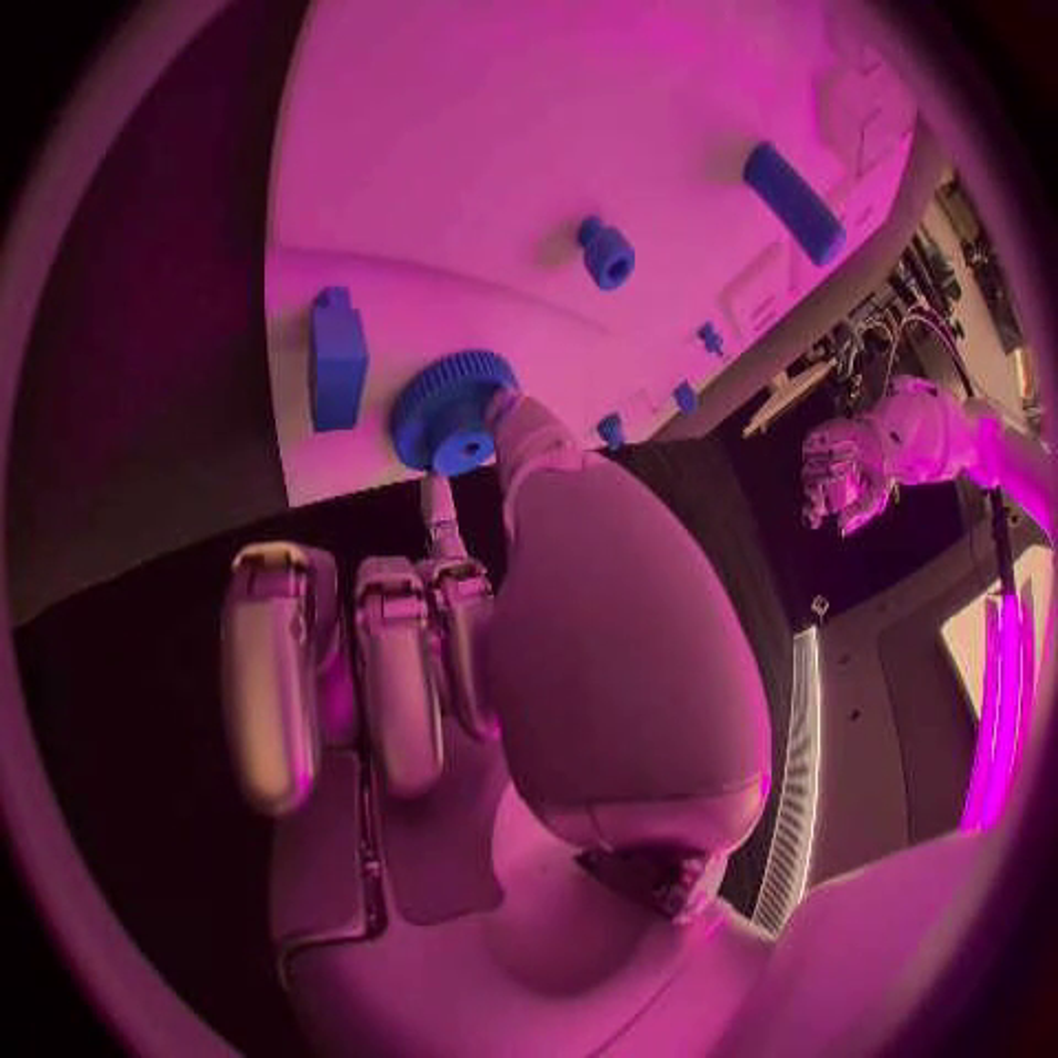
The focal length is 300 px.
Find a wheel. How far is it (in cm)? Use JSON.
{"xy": [457, 411], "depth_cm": 11.3}
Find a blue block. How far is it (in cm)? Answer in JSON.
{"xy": [336, 360], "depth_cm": 5.6}
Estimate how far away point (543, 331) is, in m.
0.11
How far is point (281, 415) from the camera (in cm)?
7.8
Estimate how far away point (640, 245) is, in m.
0.08
